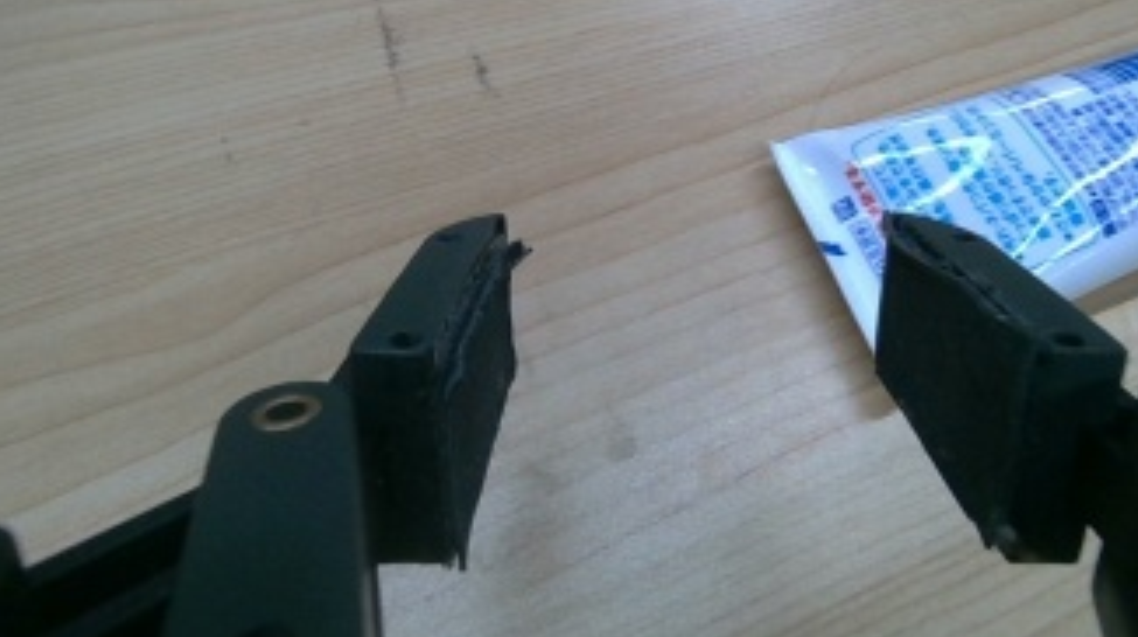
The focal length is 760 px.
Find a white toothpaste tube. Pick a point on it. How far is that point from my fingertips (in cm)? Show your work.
Where the fingertips would meet: pixel (681, 278), depth: about 11.4 cm
White toothpaste tube: pixel (1097, 166), depth: about 15.1 cm
Ahead = object depth - fingertip depth = 15.1 - 11.4 = 3.7 cm
Right of the fingertips: about 8.7 cm
Down from the fingertips: about -2.0 cm
Straight-line distance = sqrt(ahead^2 + right^2 + down^2) = sqrt(3.7^2 + 8.7^2 + (-2.0)^2) = 9.7 cm
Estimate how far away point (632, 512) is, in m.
0.139
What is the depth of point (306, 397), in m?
0.069
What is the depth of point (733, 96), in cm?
19.3
